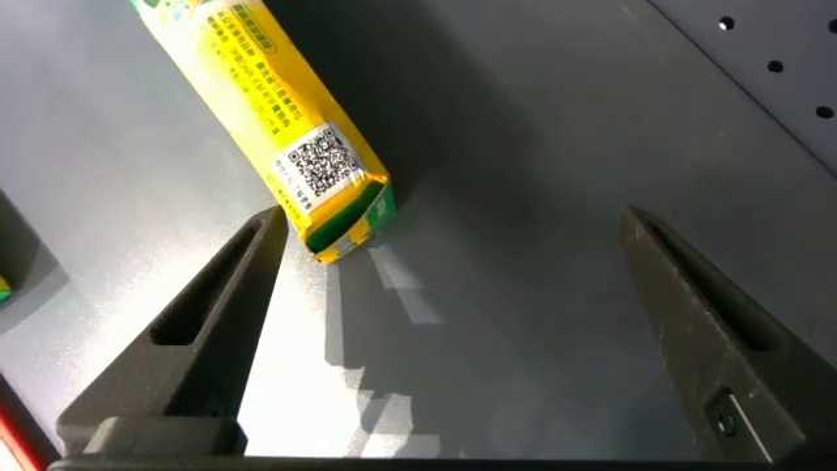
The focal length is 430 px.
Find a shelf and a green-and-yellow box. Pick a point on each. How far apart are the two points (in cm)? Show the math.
Shelf: at (523, 157), depth: about 17.2 cm
Green-and-yellow box: at (281, 124), depth: about 12.8 cm
Offset across the image: about 8.3 cm
Depth offset = 17.2 - 12.8 = 4.4 cm
Distance = sqrt(offset across the image^2 + depth offset^2) = sqrt(8.3^2 + 4.4^2) = 9.4 cm
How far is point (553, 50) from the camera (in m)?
0.181
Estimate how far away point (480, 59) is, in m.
0.179
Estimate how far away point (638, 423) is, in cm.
15.8
